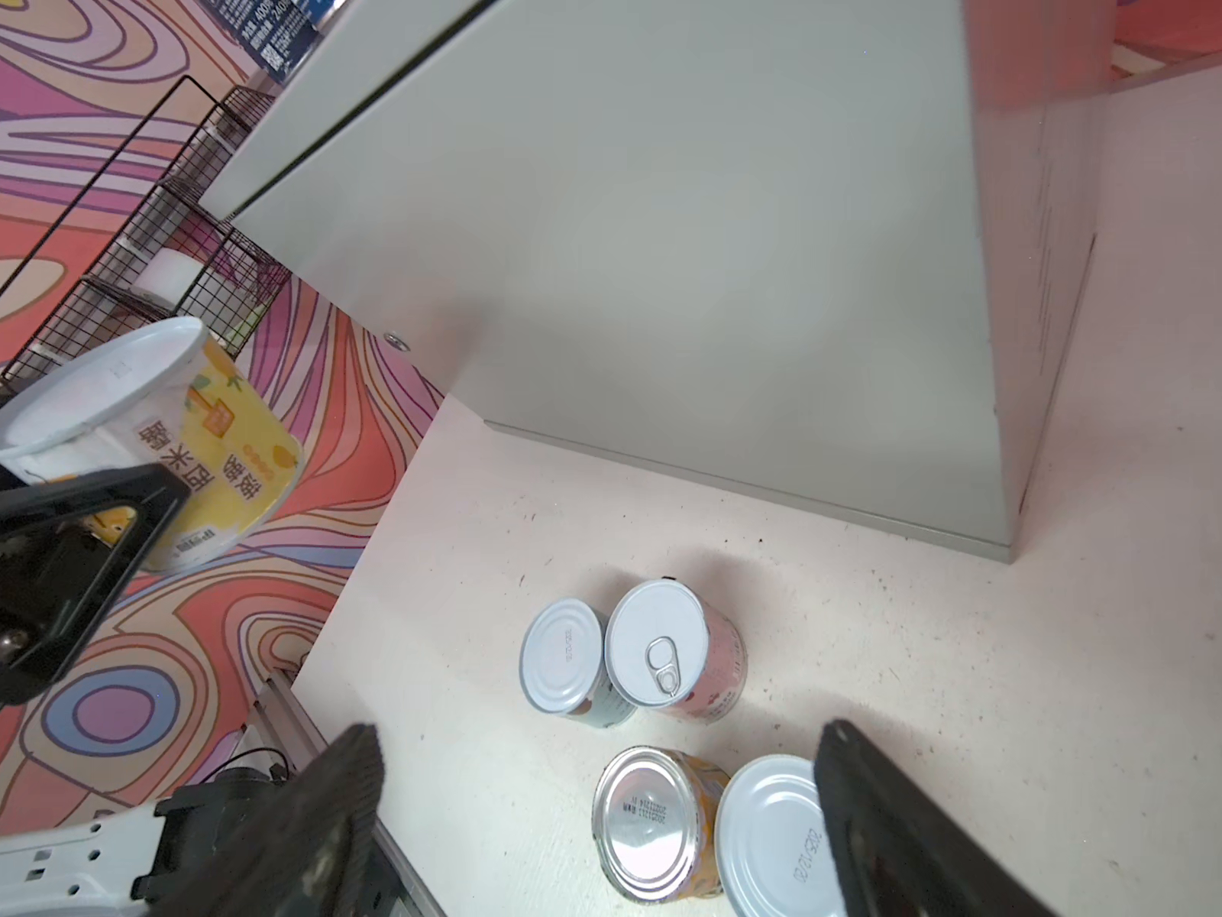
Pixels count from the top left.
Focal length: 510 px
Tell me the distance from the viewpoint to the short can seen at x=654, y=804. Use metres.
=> 0.268 m from the camera.
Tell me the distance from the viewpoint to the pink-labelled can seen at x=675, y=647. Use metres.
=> 0.316 m from the camera.
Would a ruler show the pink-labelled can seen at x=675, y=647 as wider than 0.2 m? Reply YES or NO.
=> NO
